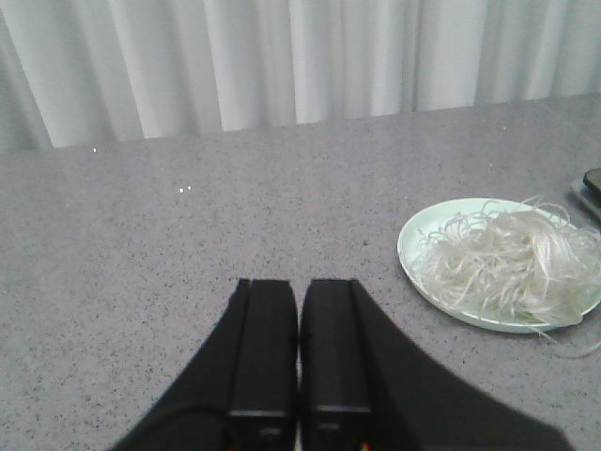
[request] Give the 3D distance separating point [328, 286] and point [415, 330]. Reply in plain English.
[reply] Around 317 mm, point to point.
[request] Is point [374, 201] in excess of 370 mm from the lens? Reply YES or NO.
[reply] YES
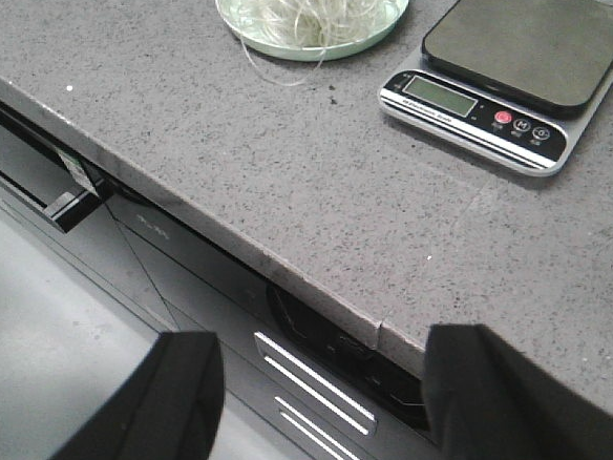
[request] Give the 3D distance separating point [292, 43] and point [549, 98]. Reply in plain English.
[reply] Around 210 mm, point to point.
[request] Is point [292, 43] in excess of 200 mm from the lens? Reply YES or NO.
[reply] YES
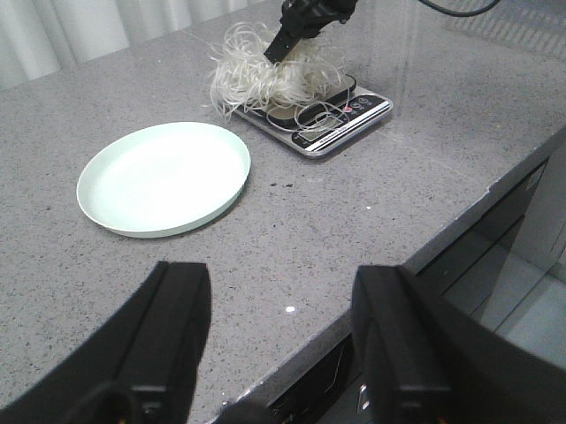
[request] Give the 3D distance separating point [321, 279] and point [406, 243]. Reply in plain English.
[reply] Around 88 mm, point to point.
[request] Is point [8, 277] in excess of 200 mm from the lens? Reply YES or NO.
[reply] YES
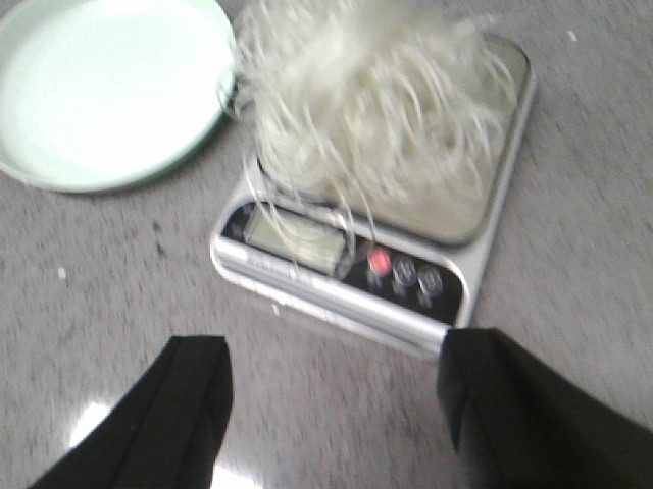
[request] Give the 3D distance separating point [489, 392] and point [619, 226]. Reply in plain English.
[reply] Around 266 mm, point to point.
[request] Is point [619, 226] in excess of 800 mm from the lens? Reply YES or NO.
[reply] NO
